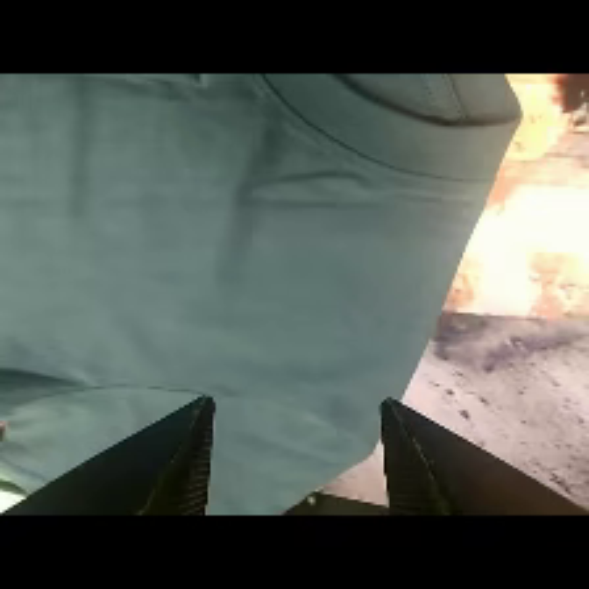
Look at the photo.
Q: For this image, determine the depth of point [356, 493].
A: Roughly 41.7 cm from the viewpoint.
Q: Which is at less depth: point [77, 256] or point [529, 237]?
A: Point [529, 237] is nearer.
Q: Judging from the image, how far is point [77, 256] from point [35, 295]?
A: About 4.5 cm, straight-line.
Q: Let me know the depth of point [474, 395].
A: The camera is 35.9 cm from point [474, 395].
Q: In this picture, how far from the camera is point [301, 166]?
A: Maybe 31.9 cm.
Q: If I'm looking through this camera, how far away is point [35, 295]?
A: Around 39.5 cm.
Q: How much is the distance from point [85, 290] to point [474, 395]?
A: Just about 24.9 cm.
